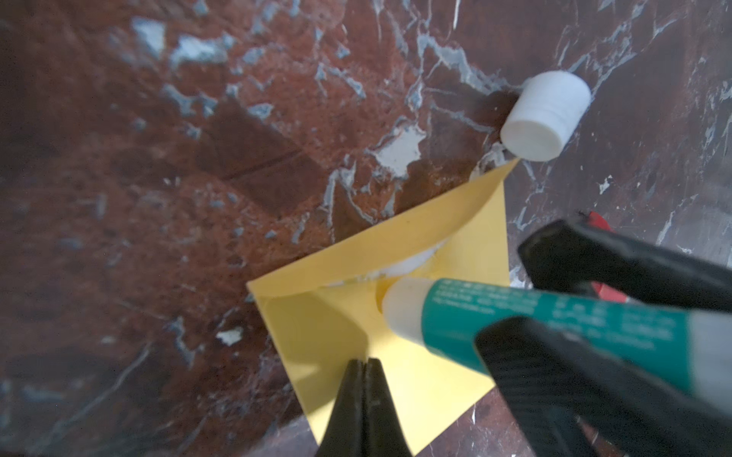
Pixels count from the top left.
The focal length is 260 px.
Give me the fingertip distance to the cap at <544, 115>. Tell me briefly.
approx 0.111m
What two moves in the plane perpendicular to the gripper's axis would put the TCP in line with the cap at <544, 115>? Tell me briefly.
You'd move 0.066m to the right and 0.080m up.
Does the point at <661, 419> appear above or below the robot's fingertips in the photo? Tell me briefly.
The point at <661, 419> appears below the robot's fingertips in the photo.
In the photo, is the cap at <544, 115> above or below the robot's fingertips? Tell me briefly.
The cap at <544, 115> appears above the robot's fingertips in the photo.
